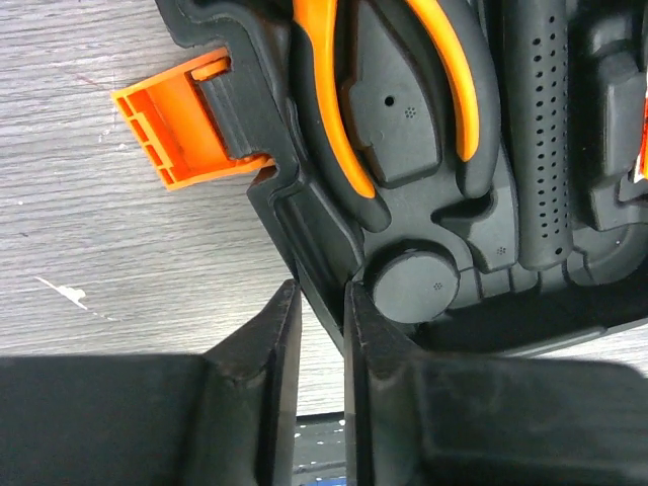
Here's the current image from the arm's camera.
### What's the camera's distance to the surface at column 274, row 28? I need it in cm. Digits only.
10

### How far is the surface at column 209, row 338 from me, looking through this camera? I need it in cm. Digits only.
20

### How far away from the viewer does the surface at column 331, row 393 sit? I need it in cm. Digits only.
22

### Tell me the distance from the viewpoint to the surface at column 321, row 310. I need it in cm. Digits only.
14

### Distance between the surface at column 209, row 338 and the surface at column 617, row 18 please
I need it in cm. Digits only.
20

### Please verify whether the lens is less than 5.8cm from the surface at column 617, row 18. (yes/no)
no

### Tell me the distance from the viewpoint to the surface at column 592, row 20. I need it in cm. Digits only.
12

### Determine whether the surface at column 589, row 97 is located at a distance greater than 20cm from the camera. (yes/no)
no

